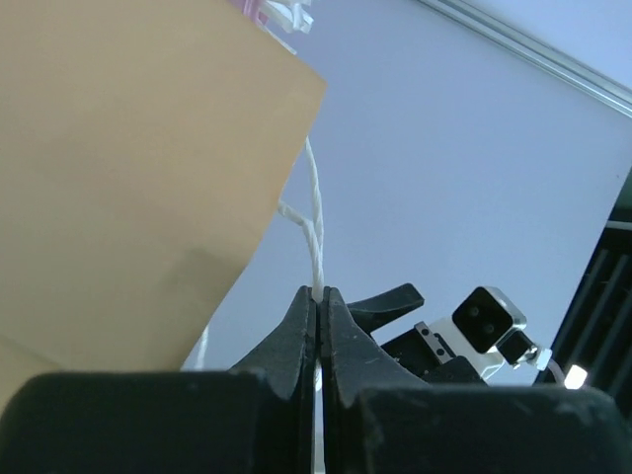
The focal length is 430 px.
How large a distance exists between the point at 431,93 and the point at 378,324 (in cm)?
64.1

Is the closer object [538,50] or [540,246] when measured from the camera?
[538,50]

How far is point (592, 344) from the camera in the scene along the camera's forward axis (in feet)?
9.003

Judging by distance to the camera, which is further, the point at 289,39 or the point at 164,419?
the point at 289,39

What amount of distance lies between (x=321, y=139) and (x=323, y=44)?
18.0cm

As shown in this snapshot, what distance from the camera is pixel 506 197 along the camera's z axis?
865 mm

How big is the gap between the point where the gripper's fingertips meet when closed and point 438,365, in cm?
21.7

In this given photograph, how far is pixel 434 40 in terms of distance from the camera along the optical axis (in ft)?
2.712

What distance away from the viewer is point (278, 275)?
2.809 feet

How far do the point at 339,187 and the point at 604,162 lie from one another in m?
0.556

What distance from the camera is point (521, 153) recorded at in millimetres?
859

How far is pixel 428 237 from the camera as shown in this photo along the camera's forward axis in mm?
863

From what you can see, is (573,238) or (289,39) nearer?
(289,39)

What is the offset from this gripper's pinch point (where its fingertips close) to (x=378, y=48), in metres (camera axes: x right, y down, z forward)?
(0.120, -0.383, 0.672)

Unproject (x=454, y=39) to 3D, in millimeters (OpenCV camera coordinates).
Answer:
(272, -388, 829)

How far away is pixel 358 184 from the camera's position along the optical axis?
2.769 feet

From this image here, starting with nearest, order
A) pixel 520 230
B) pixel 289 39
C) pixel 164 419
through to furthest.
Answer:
pixel 164 419, pixel 289 39, pixel 520 230

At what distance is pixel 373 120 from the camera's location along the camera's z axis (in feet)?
2.738

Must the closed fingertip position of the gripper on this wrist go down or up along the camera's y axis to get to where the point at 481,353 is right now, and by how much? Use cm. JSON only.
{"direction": "down", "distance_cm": 7.2}

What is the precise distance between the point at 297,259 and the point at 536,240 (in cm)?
49.6

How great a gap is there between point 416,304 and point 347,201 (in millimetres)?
516

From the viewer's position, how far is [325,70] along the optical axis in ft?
2.692

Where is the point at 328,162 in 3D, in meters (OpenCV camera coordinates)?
(0.024, -0.146, 0.837)

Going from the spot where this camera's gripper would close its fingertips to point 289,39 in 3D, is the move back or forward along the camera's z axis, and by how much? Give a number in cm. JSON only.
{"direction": "forward", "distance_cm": 66.1}

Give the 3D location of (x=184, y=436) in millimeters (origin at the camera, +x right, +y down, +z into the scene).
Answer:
(-9, 14, 30)

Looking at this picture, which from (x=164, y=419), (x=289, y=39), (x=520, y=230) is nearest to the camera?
(x=164, y=419)

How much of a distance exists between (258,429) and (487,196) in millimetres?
908
